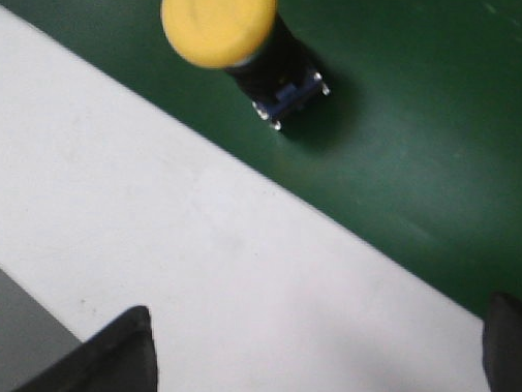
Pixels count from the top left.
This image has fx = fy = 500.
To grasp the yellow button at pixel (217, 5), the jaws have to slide left.
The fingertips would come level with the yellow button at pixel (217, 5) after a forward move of 70 mm.
